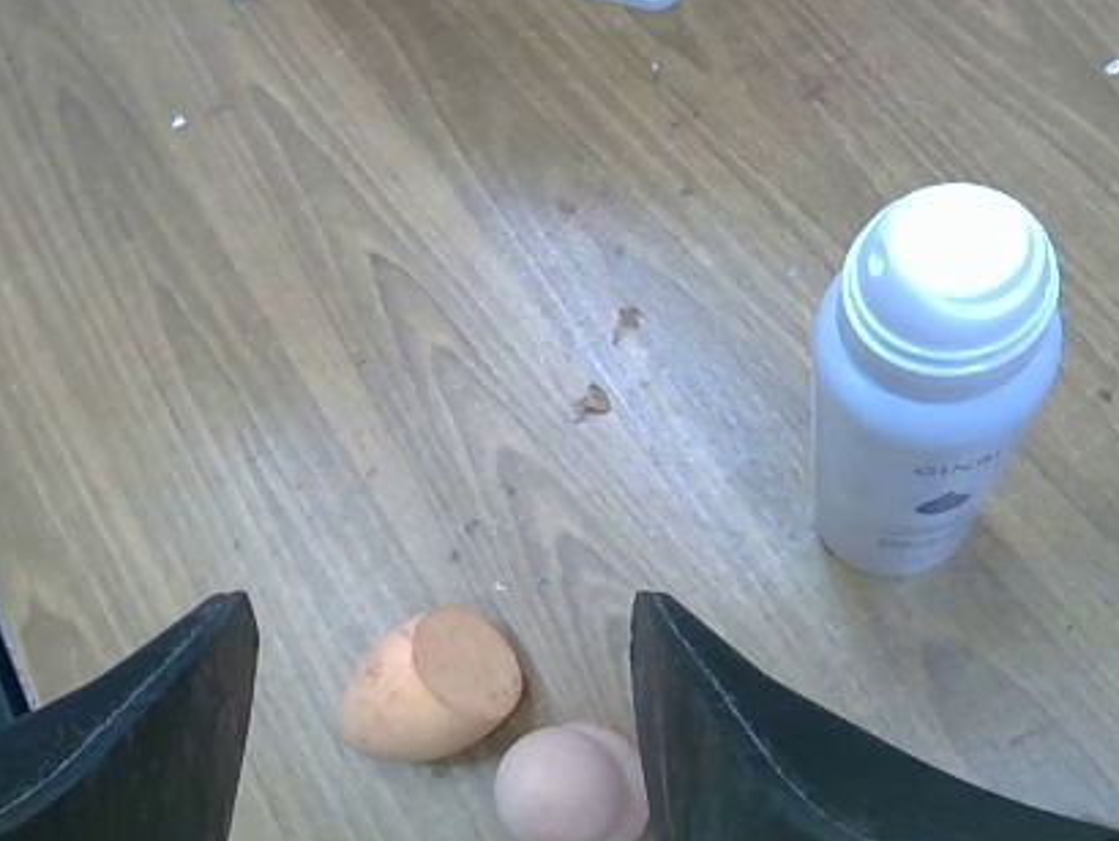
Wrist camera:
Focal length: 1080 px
The peach egg-shaped sponge located at column 440, row 678 — real length? Answer in a sentence.
The longest measurement of the peach egg-shaped sponge located at column 440, row 678 is around 0.055 metres.

From the camera, how far is the peach egg-shaped sponge located at column 440, row 678? Answer in a sentence.
The image puts the peach egg-shaped sponge located at column 440, row 678 at a depth of 0.293 metres.

Please check if the peach egg-shaped sponge located at column 440, row 678's width goes beyond 0.018 metres.
yes

How far away from the viewer does the white bottle located at column 940, row 329 sit? Answer in a sentence.
The distance from the camera to the white bottle located at column 940, row 329 is 0.167 metres.

